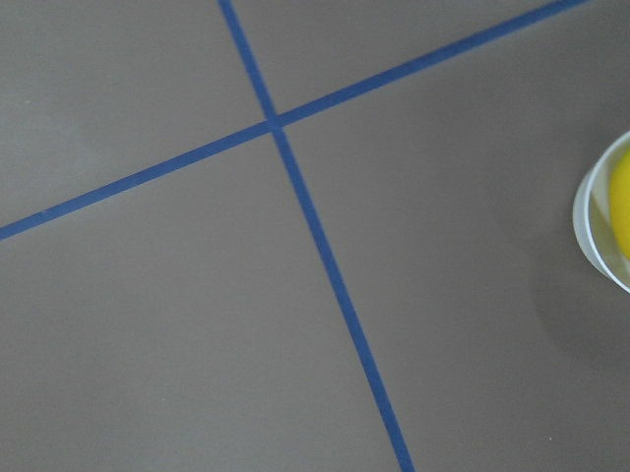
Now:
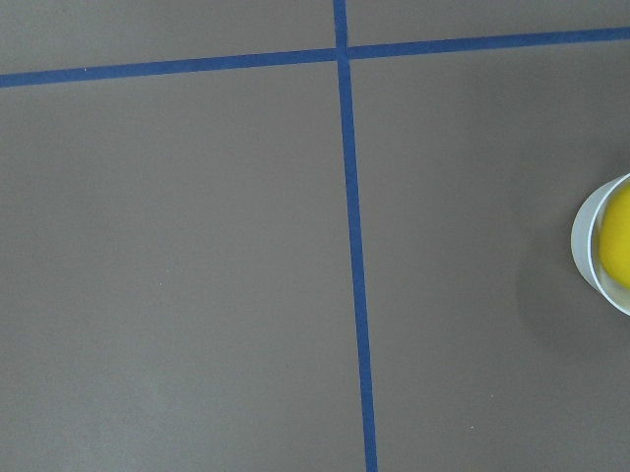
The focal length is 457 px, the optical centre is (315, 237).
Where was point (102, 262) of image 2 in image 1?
[99, 394]
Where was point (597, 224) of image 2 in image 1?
[598, 210]
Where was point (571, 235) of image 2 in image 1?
[574, 232]
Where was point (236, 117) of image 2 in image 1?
[190, 215]
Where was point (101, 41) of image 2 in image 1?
[51, 183]
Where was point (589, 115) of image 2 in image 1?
[547, 102]
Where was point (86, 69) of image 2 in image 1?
[43, 212]
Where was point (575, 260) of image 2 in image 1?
[587, 257]
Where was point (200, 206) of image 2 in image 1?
[178, 312]
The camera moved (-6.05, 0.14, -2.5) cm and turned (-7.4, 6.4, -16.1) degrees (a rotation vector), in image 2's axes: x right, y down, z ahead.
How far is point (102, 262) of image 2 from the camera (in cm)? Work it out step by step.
Same point in image 1: (99, 394)
Lens distortion: small
With the camera's turn undone = (99, 394) rotated by (7.4, -6.4, 16.1) degrees = (11, 264)
Parallax in x = 11 - 102 = -91 px
Pixels from centre = 11 - 315 = -304 px
Depth = (focal length * move right - pixels from centre * move ahead) / parallax = (457 * (-6.05) - (-304) * (-2.5)) / (-91) = (-2764.85 - 760) / (-91) = -3524.85 / (-91) = 38.7 cm
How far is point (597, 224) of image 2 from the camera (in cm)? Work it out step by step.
Same point in image 1: (598, 210)
Lens distortion: small
With the camera's turn undone = (598, 210) rotated by (7.4, -6.4, 16.1) degrees = (538, 223)
Parallax in x = 538 - 597 = -59 px
Pixels from centre = 538 - 315 = 223 px
Depth = (focal length * move right - pixels from centre * move ahead) / parallax = (457 * (-6.05) - 223 * (-2.5)) / (-59) = (-2764.85 - (-557.5)) / (-59) = -2207.35 / (-59) = 37.4 cm
